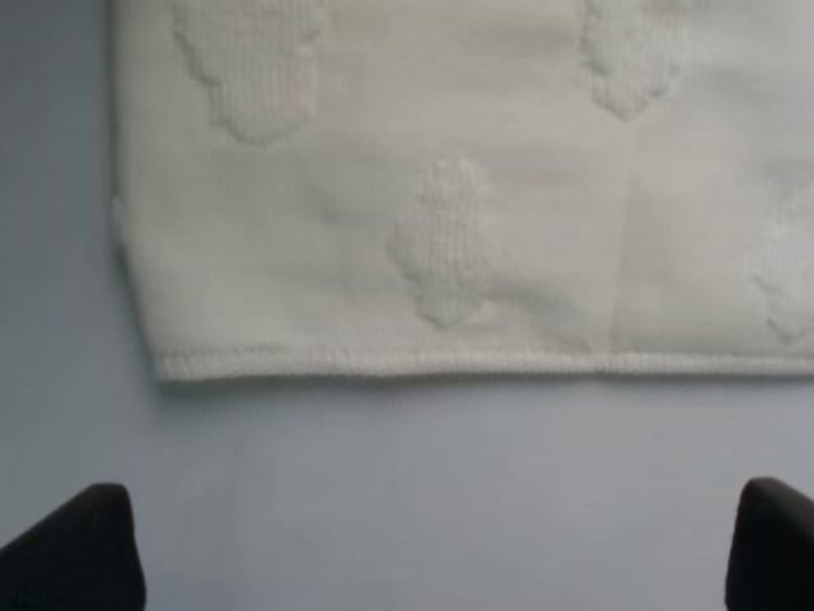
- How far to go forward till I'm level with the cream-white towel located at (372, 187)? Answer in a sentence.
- The gripper's remaining advance to be level with the cream-white towel located at (372, 187) is 8.1 centimeters.
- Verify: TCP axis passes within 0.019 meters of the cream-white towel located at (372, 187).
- No
